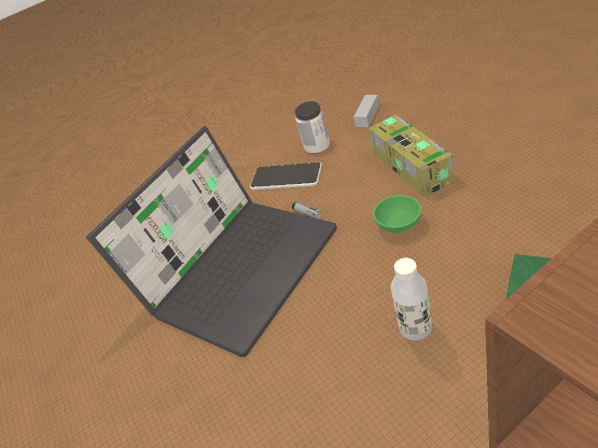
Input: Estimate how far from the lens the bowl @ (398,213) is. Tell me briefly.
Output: Looks like 103.3 cm.
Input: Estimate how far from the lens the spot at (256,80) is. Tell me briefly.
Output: Looks like 157.5 cm.
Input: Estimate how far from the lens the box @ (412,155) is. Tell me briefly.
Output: Looks like 104.9 cm.
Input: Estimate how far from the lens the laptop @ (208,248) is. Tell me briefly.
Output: Looks like 107.2 cm.
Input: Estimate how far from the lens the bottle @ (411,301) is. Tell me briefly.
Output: Looks like 77.1 cm.
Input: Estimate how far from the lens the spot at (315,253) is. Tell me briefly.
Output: Looks like 100.1 cm.
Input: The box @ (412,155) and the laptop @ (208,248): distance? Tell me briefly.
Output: Best guess: 42.9 cm.
